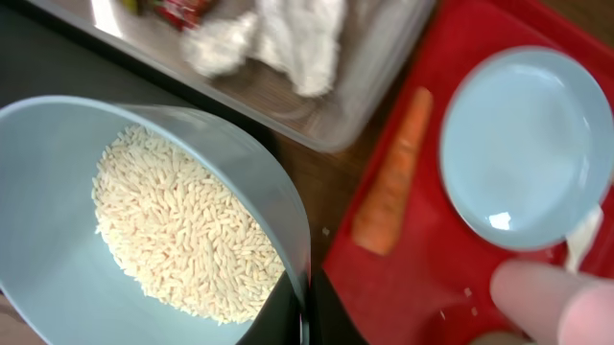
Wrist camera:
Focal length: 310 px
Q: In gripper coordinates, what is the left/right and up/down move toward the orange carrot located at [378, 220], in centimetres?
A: Right: 5.7 cm and down: 7.1 cm
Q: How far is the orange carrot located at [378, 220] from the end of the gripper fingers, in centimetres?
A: Approximately 16.4 cm
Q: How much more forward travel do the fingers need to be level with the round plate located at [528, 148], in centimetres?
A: Approximately 21.3 cm
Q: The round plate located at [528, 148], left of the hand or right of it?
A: Right
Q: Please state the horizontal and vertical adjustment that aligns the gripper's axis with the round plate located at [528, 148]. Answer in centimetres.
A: Right: 21.7 cm and down: 3.8 cm
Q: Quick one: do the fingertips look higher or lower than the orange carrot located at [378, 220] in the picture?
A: Lower
